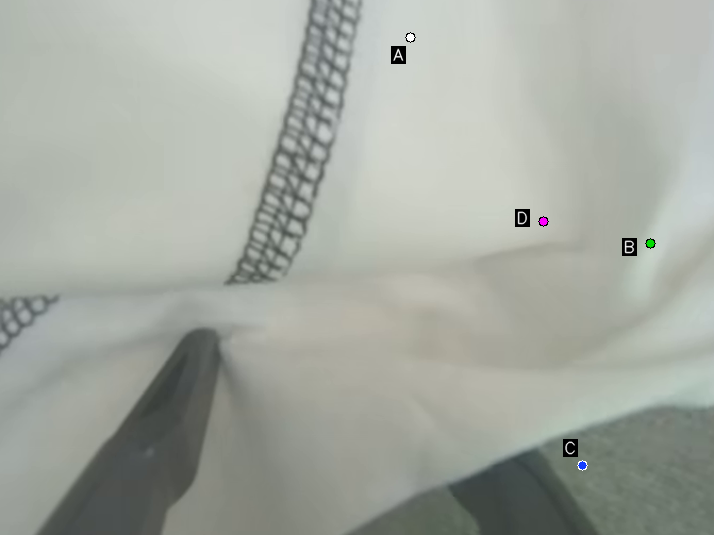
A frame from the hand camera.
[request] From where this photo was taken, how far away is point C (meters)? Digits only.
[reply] 0.096
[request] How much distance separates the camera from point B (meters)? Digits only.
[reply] 0.093
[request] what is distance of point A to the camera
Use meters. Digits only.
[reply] 0.099
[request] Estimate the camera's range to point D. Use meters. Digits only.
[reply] 0.098
